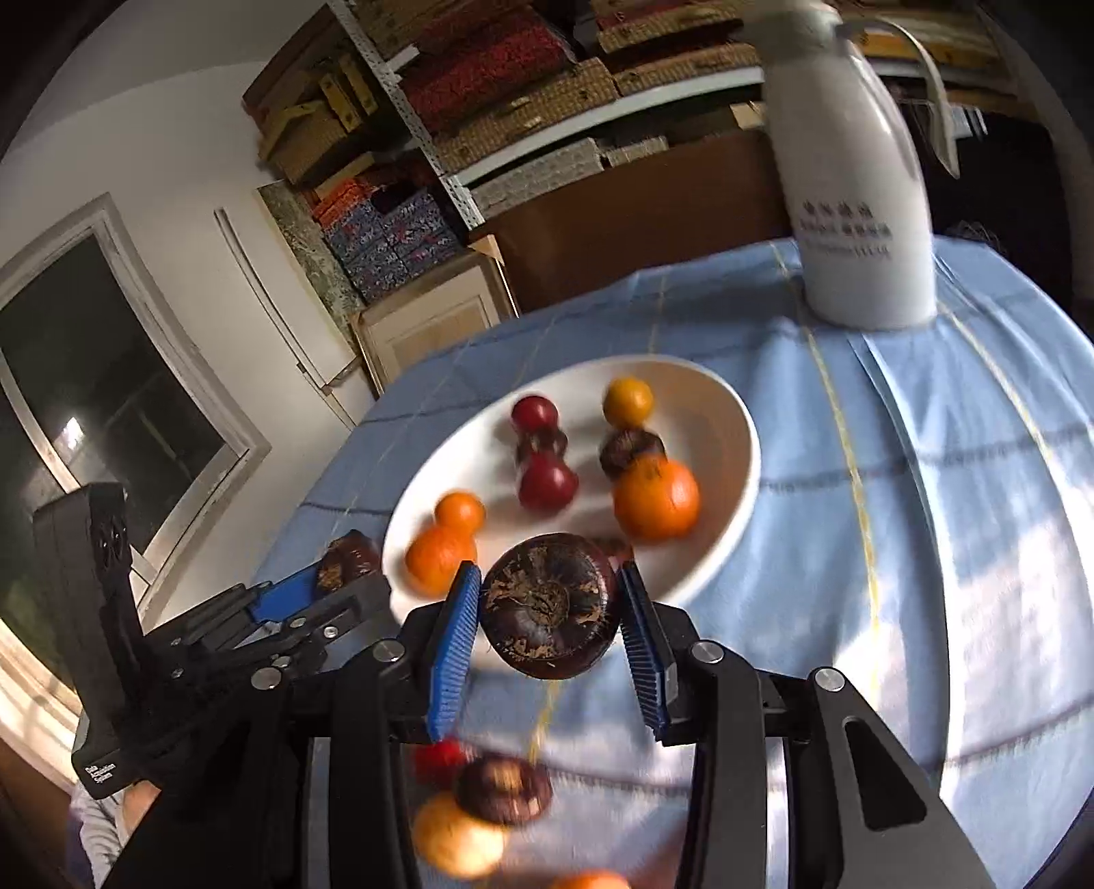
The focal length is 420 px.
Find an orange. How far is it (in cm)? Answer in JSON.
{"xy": [655, 498], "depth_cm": 20.1}
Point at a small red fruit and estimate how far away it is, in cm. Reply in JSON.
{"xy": [533, 412], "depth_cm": 32.9}
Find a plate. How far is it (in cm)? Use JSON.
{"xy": [704, 424], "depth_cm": 25.9}
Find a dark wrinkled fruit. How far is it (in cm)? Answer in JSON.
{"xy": [548, 600], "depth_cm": 10.8}
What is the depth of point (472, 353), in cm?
61.2
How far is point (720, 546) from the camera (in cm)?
16.9
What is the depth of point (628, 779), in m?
0.143
